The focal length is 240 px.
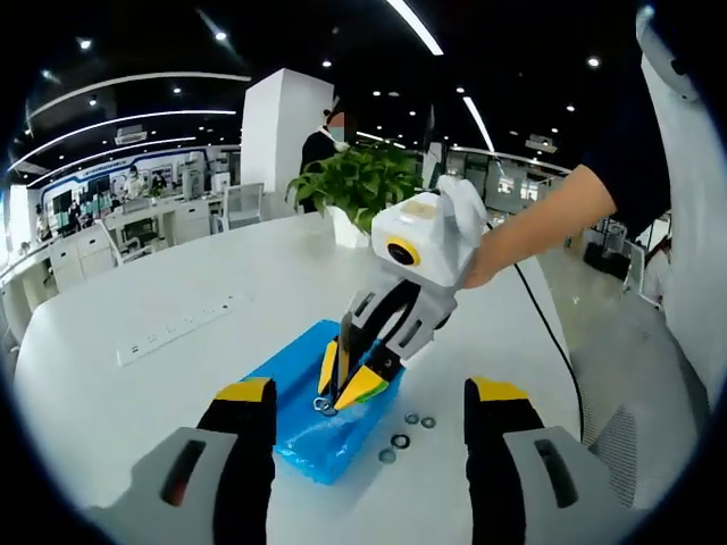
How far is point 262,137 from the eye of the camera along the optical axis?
2695 mm

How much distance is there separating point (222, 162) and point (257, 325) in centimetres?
623.4

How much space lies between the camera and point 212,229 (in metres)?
2.244

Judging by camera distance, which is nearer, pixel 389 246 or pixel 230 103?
pixel 389 246

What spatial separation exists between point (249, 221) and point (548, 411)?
8.699 feet

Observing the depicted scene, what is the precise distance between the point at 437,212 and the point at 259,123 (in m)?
3.629

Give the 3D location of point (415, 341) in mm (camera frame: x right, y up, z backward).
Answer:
(36, -52, -178)

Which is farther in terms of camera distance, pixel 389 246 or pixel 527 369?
pixel 527 369

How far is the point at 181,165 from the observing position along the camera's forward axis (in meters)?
3.861

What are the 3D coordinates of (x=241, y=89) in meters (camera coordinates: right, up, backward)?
(-2.226, 3.243, -2.824)

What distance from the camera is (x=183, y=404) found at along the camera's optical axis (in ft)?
0.607

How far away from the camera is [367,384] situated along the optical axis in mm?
170

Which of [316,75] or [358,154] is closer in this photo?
[358,154]

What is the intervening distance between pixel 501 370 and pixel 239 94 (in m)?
5.069

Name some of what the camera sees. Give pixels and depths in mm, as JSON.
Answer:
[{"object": "container", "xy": [289, 437], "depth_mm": 184}]

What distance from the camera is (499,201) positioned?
5.251 meters

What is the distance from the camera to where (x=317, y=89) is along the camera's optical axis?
2.741 meters

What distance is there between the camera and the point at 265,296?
1.430 feet
